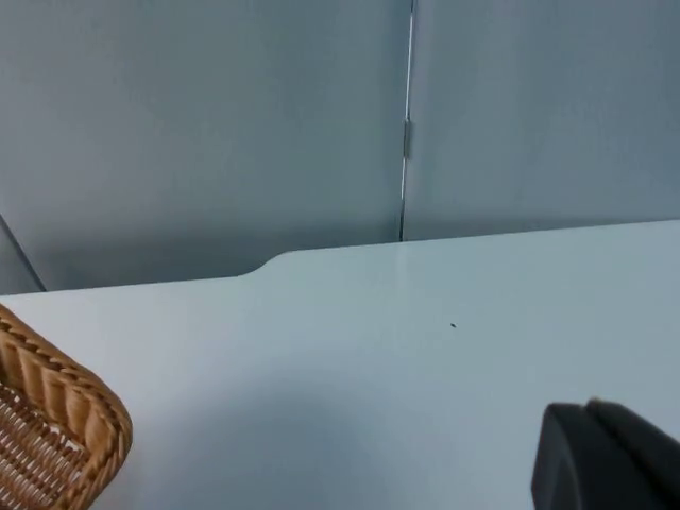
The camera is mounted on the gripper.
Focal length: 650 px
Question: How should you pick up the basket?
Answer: Grip it gently by the rim.

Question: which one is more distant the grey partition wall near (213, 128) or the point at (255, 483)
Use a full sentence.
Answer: Depth comparison of the grey partition wall near (213, 128) and the point at (255, 483): the farther is the grey partition wall near (213, 128).

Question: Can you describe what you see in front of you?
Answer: I see a mostly empty white surface with a grey, panelled partition behind it. Part of a brown object sits at the left edge, and a dark shape, probably part of my gripper, shows at the lower right. There is also a tiny dark speck on the white surface.

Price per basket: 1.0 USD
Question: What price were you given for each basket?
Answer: 1.0 USD

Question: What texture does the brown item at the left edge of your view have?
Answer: Woven, like wicker.

